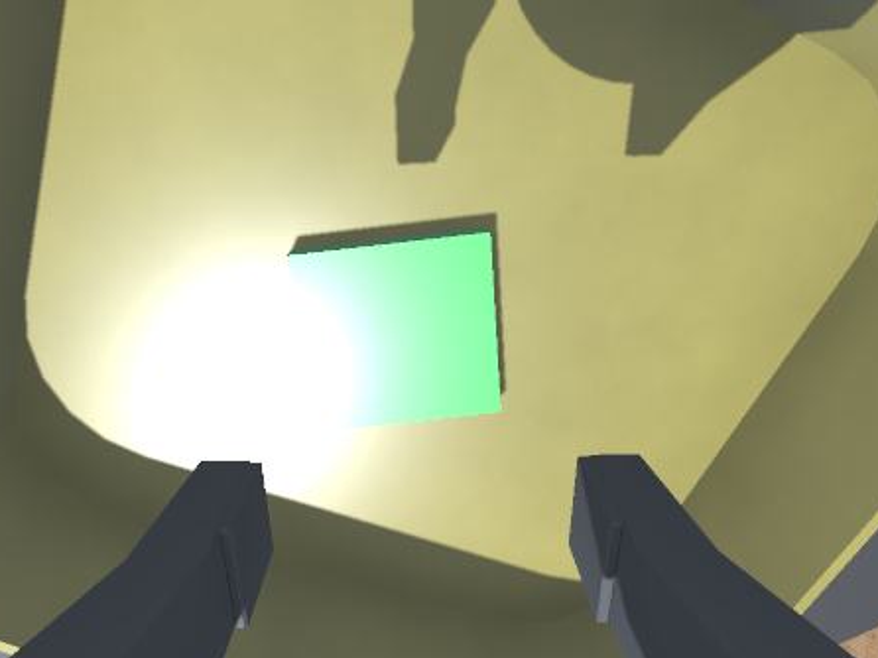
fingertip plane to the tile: 4 inches
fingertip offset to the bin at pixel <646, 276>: right 3 inches, up 1 inch and forward 5 inches
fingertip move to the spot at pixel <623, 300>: right 3 inches, up 0 inches and forward 5 inches
